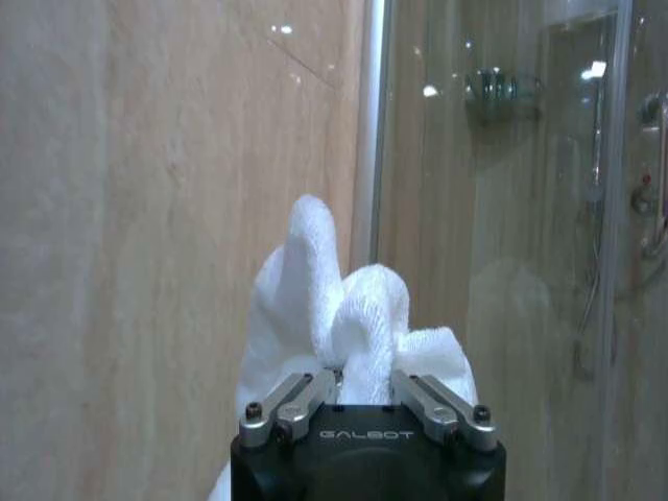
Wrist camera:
- What depth would a depth sensor at the camera report for the spot at (29, 32)?
- Depth: 26.9 cm.
- From this vantage point, how far off is the towel at (339, 318)?
- Roughly 18.0 cm from the viewpoint.
- Tell me: the spot at (521, 286) or the spot at (103, 211), which is nearer the camera?
- It looks like the spot at (103, 211) is nearer.
- How far are the towel at (339, 318) and the spot at (458, 28) from each other?
- 54.4 cm or so.
